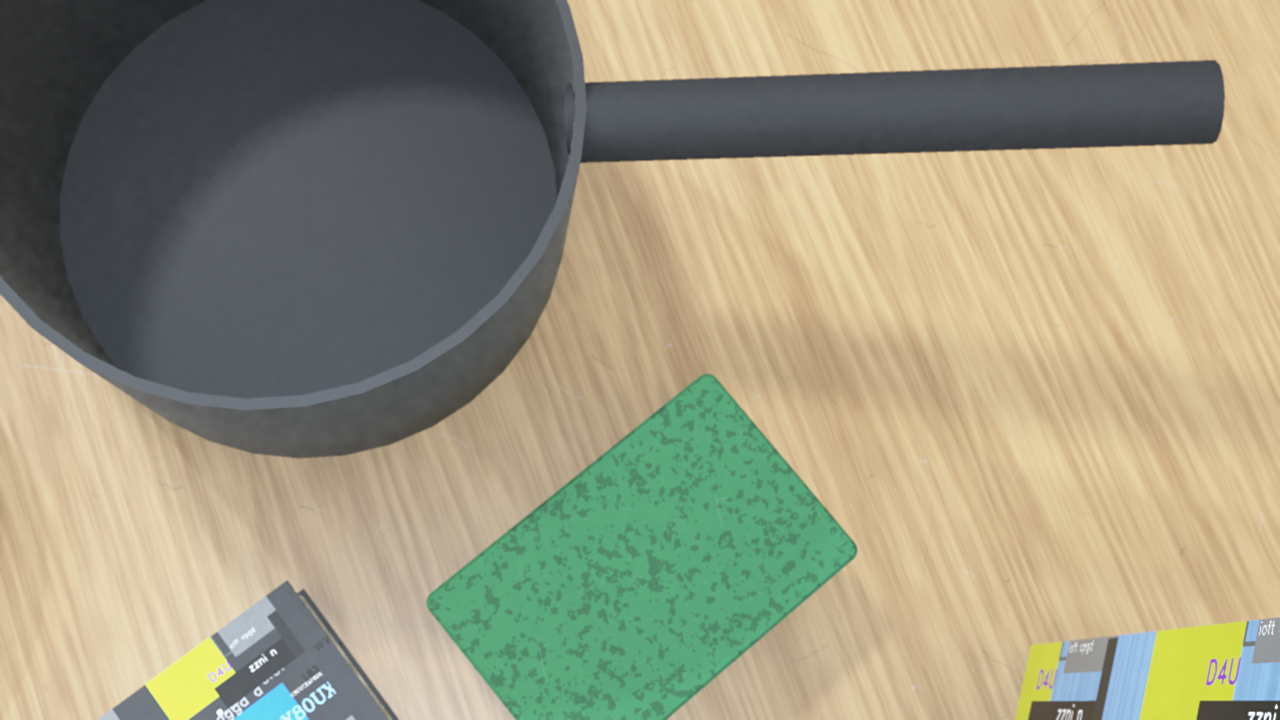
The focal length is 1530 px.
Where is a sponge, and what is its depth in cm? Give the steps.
Location: (645, 569)
Edges: (498, 696), (787, 463)
Size in the image = √((787 − 498)² + (696 − 463)²) = 371 px
Real size ≈ 10.8 cm
Distance from the camera = focal length × real size / size in the image = 1530 × 10.8 / 371 = 44.5 cm
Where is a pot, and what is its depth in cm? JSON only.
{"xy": [403, 186], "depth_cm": 49.7}
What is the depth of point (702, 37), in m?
0.521
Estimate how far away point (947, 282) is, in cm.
50.9
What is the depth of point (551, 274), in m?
0.458
